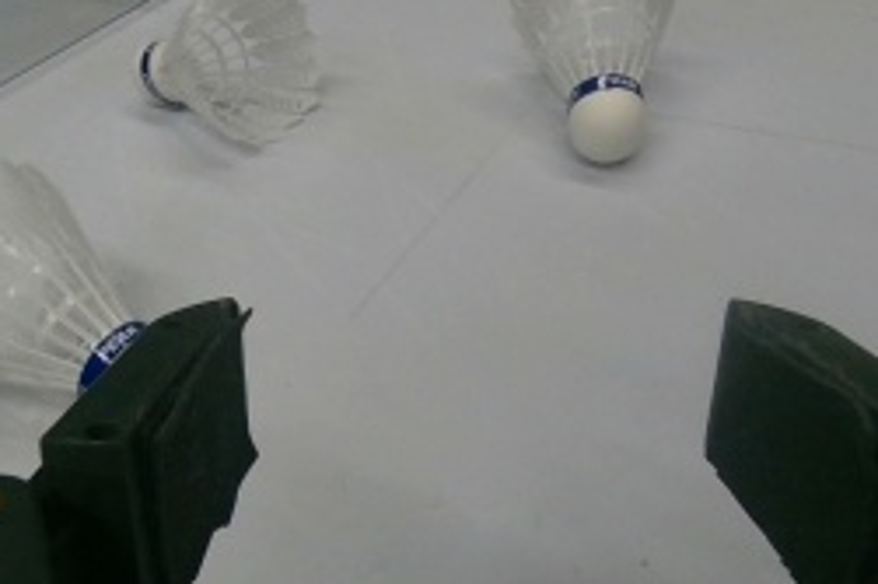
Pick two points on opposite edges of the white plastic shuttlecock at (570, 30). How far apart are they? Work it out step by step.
Real size ≈ 5.2 cm
Edges: (516, 17), (655, 52)
Size in pixels = √((655 - 516)² + (52 - 17)²) = 143 px
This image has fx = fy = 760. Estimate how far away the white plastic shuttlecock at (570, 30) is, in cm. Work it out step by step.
Depth = focal length · real size / size in pixels = 760 · 5.2 / 143 = 27.6 cm
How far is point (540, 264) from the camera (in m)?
0.231
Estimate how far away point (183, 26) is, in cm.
27.2
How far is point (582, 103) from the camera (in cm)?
25.3
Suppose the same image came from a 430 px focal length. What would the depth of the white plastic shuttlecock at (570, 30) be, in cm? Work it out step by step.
Depth = focal length · real size / size in pixels = 430 · 5.2 / 143 = 15.6 cm
